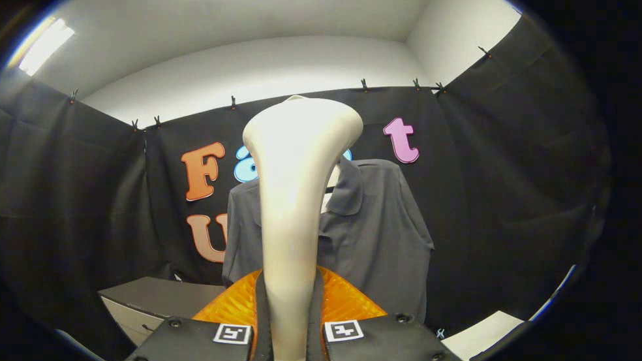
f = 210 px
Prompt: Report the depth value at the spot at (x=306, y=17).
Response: 149.6 centimetres.

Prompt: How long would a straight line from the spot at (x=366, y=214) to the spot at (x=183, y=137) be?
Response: 113.2 centimetres.

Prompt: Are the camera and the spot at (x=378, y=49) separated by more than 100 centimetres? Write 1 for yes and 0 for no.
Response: 1

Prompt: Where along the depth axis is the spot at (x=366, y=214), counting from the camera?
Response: 41.8 centimetres.

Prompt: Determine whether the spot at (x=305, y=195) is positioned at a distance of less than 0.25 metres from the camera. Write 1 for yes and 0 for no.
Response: 1

